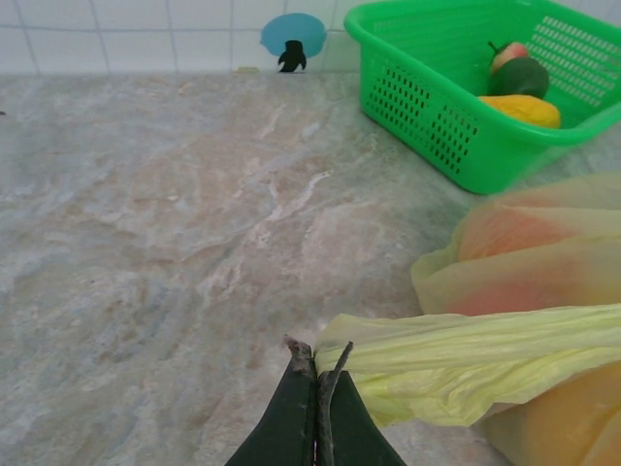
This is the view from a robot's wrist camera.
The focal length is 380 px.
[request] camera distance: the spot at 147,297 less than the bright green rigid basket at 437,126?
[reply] Yes.
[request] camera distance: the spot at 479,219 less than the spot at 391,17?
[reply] Yes.
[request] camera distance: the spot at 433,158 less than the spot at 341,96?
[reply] Yes.
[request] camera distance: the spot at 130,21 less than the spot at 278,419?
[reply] No.
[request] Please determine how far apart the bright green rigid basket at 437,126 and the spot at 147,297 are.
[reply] 292 mm.
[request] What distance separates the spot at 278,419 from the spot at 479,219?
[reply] 209 mm.
